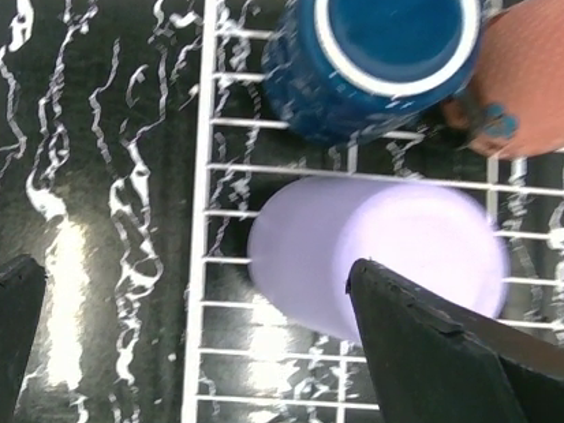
(1) Which way, and how far, should the hand shift sideways to be centered on the lavender tumbler? Measure in centimetres.
Solution: right by 8 centimetres
(2) Quick one: lateral offset from the jaws to the dark blue mug? Measure in centimetres.
Solution: right by 7 centimetres
(3) how far in front of the tool tip is the dark blue mug, along the approach
Measure in centimetres.
Solution: 12 centimetres
